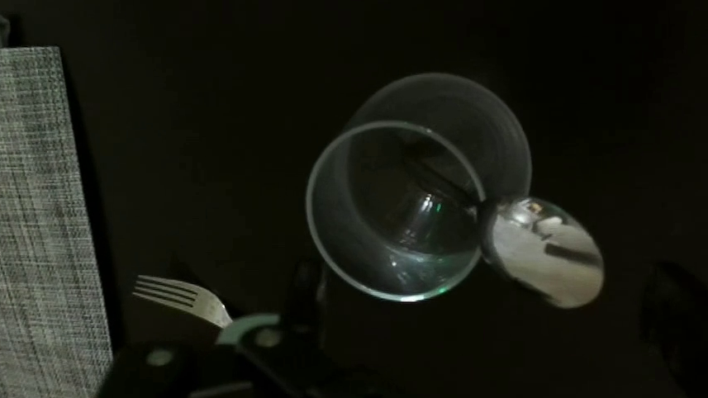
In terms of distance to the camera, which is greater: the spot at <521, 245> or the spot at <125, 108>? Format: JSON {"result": "spot at <125, 108>"}
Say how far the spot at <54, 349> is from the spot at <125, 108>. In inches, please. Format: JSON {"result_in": 7.7}
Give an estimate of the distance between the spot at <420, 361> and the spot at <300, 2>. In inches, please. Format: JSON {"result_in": 8.6}
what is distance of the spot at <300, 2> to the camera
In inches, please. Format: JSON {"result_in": 12.8}
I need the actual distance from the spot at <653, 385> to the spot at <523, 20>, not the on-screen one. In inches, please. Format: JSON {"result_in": 8.1}
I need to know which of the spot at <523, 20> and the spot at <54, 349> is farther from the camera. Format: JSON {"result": "spot at <54, 349>"}
